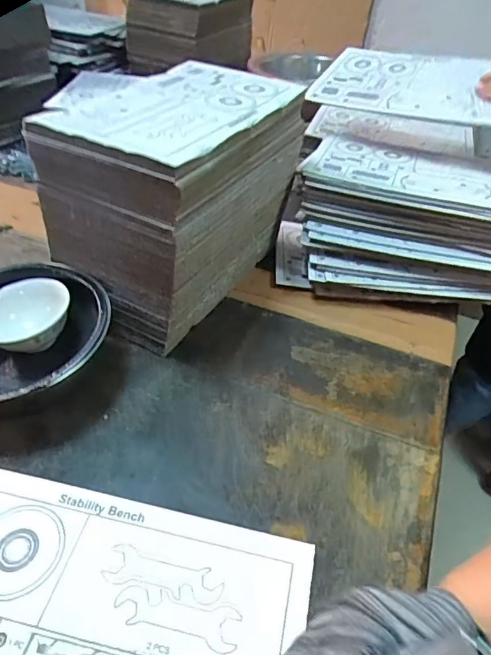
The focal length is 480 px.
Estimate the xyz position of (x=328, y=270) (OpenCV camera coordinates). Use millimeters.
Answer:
(143, -98, 824)

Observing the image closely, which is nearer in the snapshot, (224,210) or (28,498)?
(28,498)

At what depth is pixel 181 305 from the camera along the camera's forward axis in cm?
68.7

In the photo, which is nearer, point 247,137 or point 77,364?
point 77,364

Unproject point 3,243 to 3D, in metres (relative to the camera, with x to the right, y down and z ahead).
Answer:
(-0.464, -0.160, 0.918)

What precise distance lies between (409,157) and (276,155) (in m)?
0.304

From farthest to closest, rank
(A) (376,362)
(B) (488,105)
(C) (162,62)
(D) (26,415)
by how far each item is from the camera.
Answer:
(C) (162,62), (B) (488,105), (A) (376,362), (D) (26,415)

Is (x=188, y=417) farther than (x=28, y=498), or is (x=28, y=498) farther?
(x=188, y=417)

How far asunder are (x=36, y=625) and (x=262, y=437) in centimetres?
33.8

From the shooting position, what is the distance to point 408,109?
0.891m

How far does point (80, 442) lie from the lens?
0.620 m

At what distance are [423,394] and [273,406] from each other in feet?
0.736

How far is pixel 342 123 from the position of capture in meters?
1.184

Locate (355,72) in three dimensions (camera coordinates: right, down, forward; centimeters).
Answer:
(23.1, -53.6, 100.5)

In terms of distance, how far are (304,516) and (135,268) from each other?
1.242 ft

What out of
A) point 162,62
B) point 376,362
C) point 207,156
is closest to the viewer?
point 207,156

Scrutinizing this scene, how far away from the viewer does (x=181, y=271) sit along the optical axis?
2.036 ft

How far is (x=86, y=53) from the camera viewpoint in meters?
1.427

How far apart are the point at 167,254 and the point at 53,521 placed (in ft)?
1.044

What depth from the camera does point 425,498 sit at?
1.909 ft

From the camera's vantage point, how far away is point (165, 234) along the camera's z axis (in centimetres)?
57.5

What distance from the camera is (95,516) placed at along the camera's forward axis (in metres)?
0.412

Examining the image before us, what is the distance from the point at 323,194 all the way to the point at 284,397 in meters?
0.377
